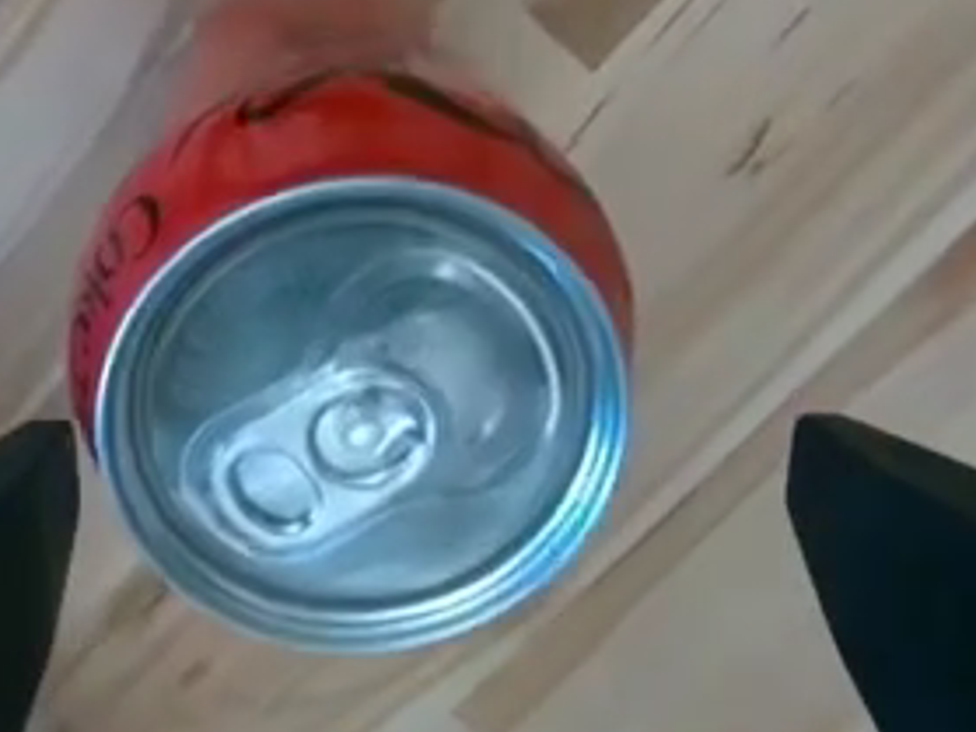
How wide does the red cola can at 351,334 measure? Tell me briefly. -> roughly 0.061 m
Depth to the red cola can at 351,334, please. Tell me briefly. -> I'd say 0.113 m.
